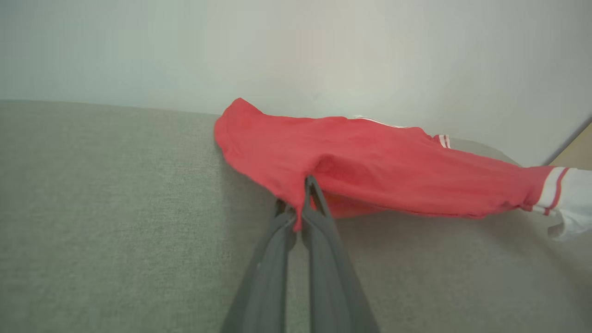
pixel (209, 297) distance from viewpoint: 13.9 centimeters
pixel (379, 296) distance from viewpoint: 16.9 centimeters
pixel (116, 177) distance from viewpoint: 18.8 centimeters
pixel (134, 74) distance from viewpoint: 39.4 centimeters
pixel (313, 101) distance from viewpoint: 51.9 centimeters
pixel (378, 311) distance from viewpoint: 15.9 centimeters
